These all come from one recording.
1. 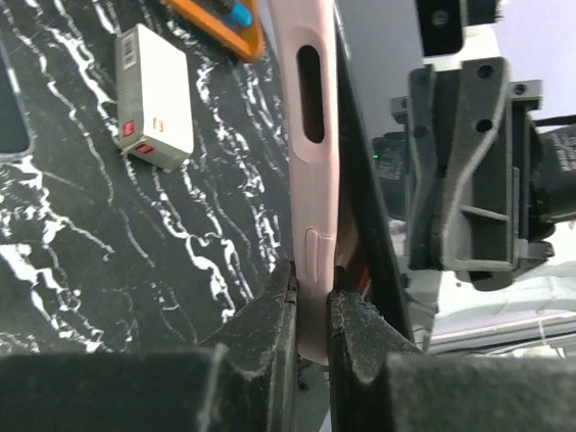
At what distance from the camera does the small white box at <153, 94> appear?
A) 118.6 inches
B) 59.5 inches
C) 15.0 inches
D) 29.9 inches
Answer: C)
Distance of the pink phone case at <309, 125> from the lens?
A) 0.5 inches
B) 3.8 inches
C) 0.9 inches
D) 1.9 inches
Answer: B)
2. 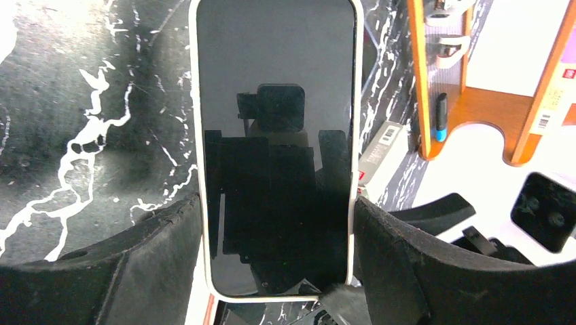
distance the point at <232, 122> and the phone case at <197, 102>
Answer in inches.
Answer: 0.7 inches
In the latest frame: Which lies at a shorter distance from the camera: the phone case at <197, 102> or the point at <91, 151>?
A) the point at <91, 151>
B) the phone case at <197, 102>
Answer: B)
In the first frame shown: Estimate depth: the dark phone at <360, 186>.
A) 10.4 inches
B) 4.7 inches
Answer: B)
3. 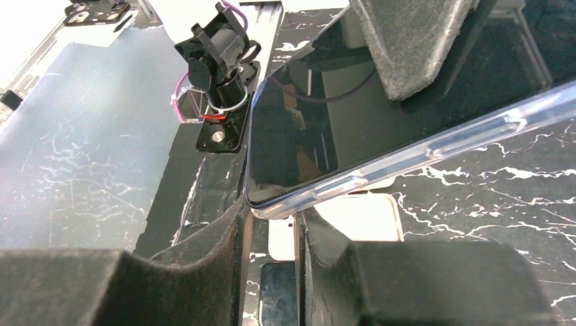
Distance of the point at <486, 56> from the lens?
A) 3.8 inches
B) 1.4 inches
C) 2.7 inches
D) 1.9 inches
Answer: C)
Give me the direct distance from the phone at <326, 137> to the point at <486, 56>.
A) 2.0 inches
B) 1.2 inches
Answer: A)
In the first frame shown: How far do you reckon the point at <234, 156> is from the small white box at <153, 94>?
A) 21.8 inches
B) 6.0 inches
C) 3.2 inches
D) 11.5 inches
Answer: B)
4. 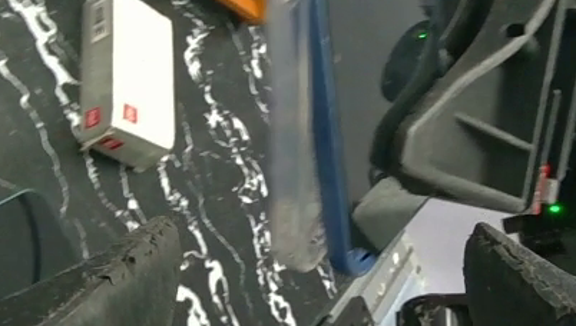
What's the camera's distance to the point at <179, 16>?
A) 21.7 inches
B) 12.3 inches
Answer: A)
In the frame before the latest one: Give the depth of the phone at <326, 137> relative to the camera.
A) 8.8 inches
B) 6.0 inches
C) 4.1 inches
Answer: C)
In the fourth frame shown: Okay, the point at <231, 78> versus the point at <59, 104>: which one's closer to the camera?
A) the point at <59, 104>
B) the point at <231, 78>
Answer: A)
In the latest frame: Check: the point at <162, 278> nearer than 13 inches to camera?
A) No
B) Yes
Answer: B)
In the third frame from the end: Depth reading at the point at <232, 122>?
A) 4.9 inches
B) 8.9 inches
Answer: A)
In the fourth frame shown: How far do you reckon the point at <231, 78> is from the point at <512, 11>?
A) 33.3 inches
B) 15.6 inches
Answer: B)
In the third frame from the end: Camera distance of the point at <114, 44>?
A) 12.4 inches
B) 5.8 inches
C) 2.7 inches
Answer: B)
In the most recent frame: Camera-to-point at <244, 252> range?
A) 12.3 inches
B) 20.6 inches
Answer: B)
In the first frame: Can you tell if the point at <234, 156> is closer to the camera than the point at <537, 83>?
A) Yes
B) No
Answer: B)
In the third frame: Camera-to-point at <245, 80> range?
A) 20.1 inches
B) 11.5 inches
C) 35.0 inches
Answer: A)
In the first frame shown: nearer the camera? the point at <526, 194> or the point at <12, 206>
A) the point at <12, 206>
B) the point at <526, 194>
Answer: B)
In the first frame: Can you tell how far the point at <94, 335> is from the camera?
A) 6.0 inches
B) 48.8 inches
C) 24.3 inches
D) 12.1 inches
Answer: D)
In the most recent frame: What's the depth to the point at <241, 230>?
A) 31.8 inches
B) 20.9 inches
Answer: B)
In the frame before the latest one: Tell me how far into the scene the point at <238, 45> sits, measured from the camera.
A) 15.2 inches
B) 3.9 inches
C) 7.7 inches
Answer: A)
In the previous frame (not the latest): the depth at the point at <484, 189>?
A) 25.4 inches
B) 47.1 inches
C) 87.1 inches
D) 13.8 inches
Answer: D)
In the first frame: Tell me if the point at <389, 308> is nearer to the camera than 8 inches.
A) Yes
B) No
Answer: A)
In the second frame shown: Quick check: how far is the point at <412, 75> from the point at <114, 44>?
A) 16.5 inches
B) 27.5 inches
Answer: A)
